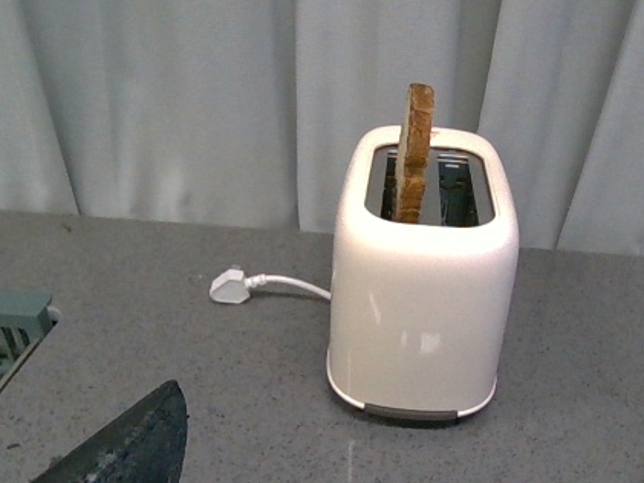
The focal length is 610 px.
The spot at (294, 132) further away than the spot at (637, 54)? yep
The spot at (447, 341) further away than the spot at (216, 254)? nope
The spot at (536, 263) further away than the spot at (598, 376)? yep
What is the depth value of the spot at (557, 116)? 641mm
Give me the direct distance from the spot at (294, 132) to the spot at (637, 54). 363mm
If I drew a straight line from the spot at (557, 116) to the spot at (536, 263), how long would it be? 163mm
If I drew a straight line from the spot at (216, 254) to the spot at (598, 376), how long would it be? 420mm
